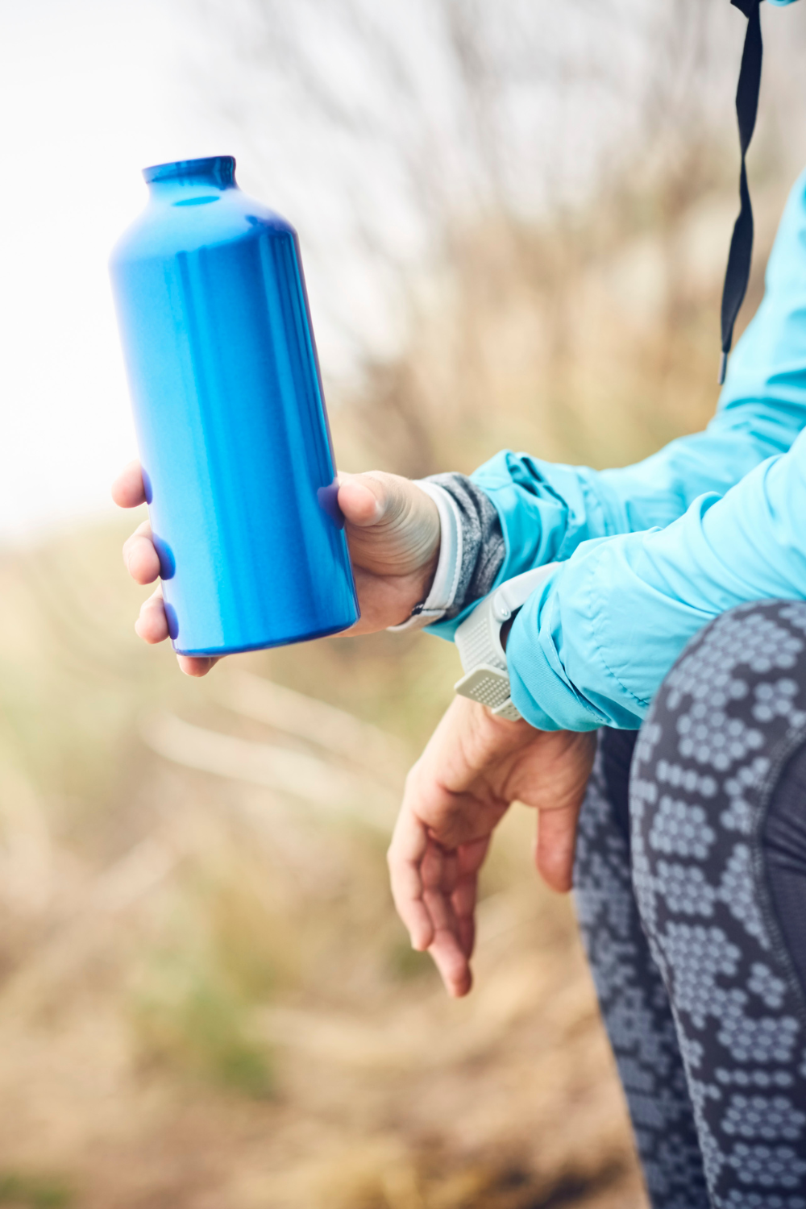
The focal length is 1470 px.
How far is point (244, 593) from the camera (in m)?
0.57
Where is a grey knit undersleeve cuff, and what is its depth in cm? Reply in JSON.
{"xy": [474, 539], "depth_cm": 67.4}
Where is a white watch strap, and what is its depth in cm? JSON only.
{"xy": [489, 643], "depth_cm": 65.5}
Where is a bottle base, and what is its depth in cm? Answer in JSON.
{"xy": [263, 643], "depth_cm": 57.5}
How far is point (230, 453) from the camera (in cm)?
57.0
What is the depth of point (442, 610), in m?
0.69
